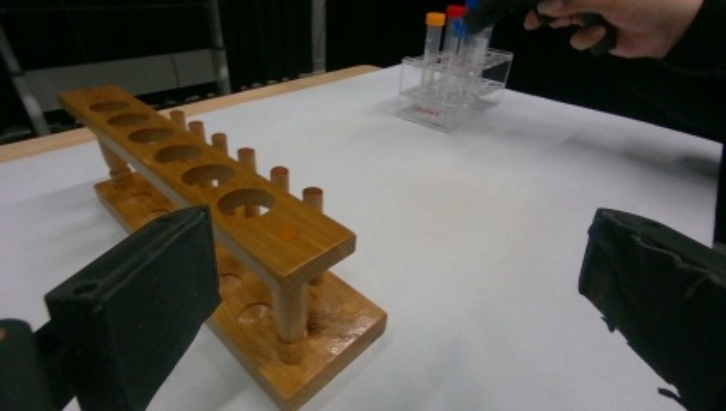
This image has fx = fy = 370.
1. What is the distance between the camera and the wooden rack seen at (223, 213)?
152 mm
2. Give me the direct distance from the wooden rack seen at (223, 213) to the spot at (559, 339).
189 mm
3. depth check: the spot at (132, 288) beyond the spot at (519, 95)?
no
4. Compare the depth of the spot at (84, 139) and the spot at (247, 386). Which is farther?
the spot at (84, 139)
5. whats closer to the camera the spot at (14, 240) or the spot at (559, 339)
the spot at (559, 339)
